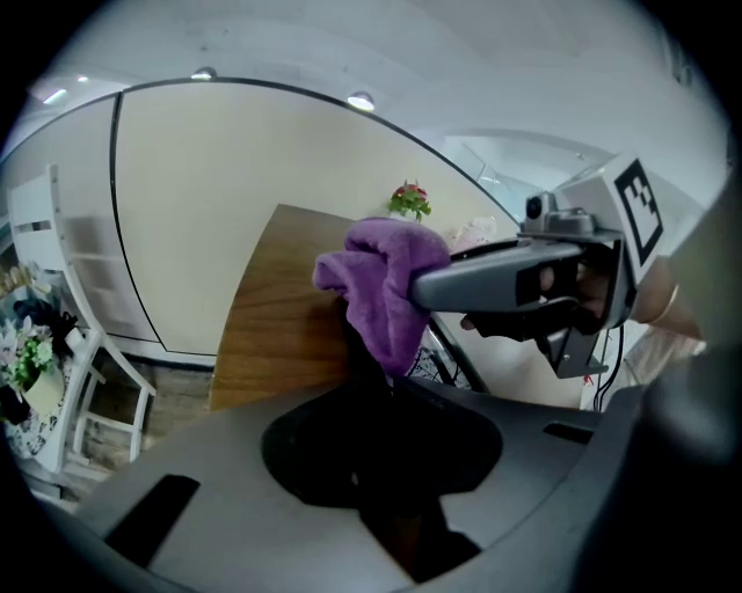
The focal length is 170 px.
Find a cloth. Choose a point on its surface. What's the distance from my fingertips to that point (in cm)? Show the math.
Where the fingertips would meet: at (387, 373), depth ≈ 11.0 cm
Cloth: at (390, 284), depth ≈ 9.8 cm
Ahead = object depth − fingertip depth = 9.8 − 11.0 = -1.2 cm
Right of the fingertips ≈ 0.1 cm
Down from the fingertips ≈ -5.9 cm
Distance = √(ahead² + right² + down²) = √((-1.2)² + 0.1² + (-5.9)²) = 6.0 cm
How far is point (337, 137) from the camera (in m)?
0.312
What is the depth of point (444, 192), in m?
0.487
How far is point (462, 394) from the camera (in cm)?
6.8
